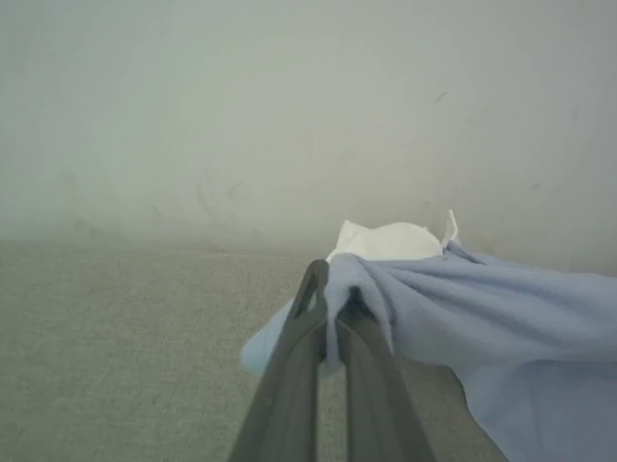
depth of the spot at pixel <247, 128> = 352 mm
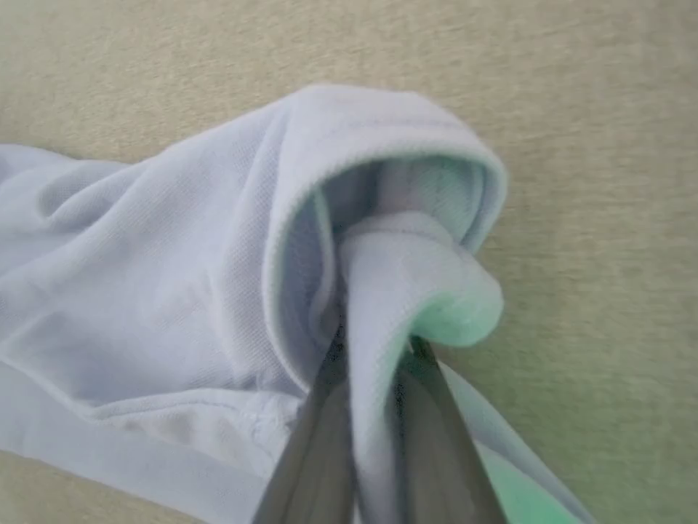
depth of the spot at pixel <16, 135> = 232 mm
